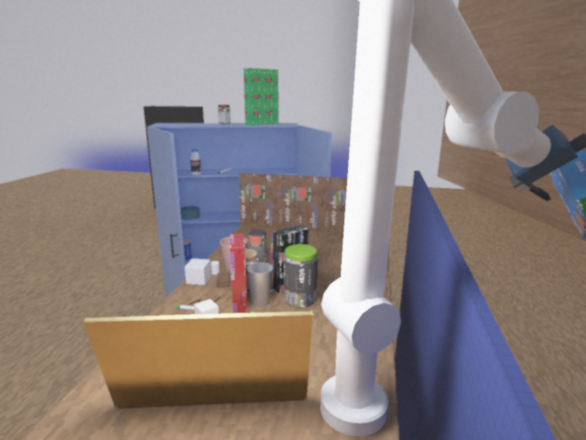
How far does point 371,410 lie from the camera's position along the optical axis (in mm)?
643

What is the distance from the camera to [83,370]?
69.94 inches

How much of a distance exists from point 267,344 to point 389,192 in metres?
0.302

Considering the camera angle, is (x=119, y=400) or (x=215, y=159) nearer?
(x=119, y=400)

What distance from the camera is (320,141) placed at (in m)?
1.830

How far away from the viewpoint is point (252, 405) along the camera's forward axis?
0.697 meters

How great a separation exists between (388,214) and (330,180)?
3.215ft

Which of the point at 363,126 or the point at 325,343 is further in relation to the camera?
the point at 325,343

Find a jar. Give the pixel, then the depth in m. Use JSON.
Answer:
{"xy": [300, 276], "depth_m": 0.976}

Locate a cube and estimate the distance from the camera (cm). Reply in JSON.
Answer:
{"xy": [198, 271], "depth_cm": 111.4}

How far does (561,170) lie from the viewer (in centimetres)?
74.3

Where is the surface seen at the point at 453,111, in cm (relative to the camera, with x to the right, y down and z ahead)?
(25.1, -17.0, 61.5)

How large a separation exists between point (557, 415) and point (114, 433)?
65.50 inches

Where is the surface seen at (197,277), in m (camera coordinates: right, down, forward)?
(-0.273, 0.163, 1.120)

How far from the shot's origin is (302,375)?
67.0 cm

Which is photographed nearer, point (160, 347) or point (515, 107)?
point (515, 107)

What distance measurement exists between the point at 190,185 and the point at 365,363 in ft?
6.042

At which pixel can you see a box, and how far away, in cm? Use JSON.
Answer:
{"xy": [238, 273], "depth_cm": 94.4}

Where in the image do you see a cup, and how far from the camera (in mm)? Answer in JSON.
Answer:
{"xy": [260, 283], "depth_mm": 985}

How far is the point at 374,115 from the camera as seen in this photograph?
1.650 ft

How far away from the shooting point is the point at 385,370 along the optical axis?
786mm
